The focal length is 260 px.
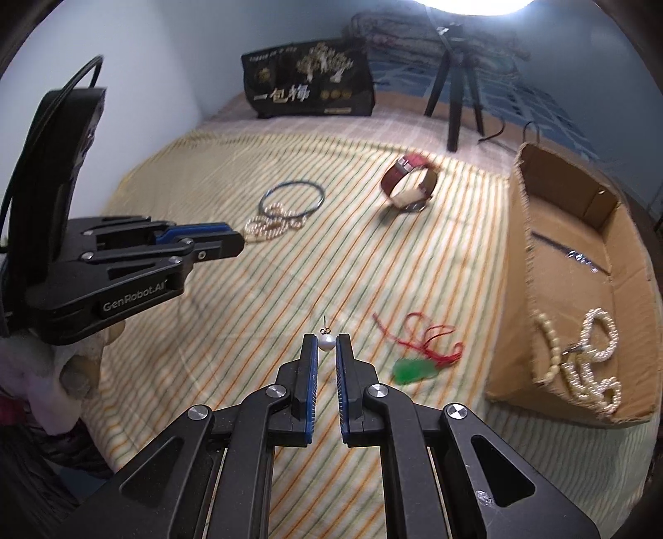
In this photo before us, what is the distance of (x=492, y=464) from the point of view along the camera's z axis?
0.045 m

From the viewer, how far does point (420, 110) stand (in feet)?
1.244

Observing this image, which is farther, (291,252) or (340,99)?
(340,99)

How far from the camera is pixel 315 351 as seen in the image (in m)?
0.105

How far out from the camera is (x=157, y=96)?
13.84 inches

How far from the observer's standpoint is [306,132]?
35.6cm

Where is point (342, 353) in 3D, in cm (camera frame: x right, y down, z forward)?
(0.7, 3.2, 10.2)

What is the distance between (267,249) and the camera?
228 mm

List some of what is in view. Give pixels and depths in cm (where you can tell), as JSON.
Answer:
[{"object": "red string", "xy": [442, 358]}, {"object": "open cardboard box", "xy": [551, 290]}, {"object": "green stone", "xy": [414, 369], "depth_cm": 15.4}, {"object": "red watch", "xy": [410, 183], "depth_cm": 25.7}]

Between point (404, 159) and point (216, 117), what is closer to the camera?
point (404, 159)

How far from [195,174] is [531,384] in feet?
1.427

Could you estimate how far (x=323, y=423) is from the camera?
5.65 inches

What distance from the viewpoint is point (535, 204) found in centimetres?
21.1

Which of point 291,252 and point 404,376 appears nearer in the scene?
point 404,376

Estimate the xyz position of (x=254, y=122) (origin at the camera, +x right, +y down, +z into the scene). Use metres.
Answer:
(-0.140, -0.299, 0.418)

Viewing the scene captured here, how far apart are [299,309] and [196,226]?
97 mm

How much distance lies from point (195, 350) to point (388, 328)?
0.152 meters

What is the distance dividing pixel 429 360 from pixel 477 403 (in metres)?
0.047
